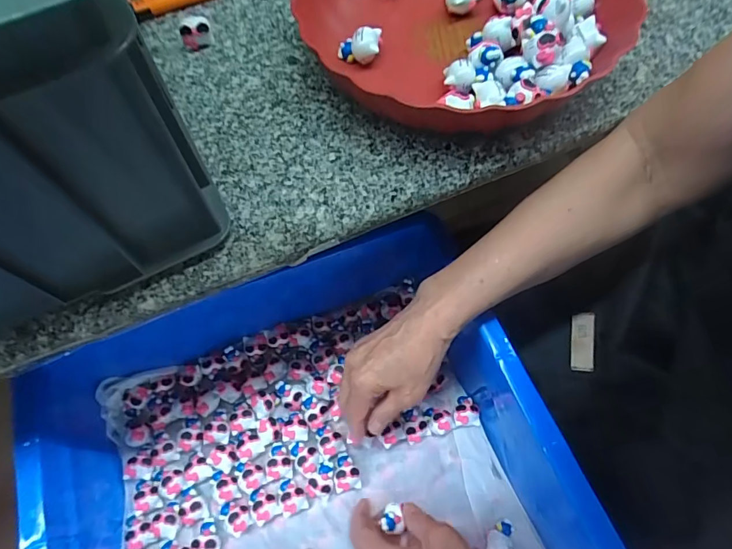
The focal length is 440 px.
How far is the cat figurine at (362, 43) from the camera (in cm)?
34.1
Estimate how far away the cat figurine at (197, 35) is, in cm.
36.5
